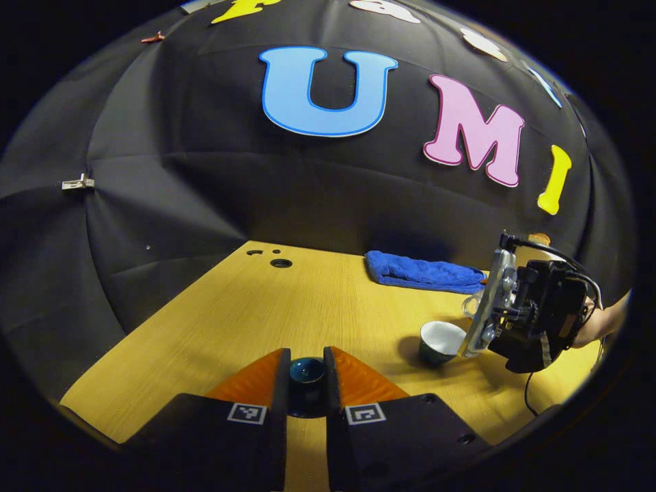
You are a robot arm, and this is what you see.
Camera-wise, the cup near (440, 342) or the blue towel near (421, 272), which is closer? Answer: The cup
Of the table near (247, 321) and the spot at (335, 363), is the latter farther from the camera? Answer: Nope
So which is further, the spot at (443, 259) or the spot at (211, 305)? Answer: The spot at (443, 259)
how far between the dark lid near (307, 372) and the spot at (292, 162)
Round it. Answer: 52 cm
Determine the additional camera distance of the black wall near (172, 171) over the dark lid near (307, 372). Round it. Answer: 36 cm
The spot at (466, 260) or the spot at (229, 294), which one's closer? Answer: The spot at (229, 294)
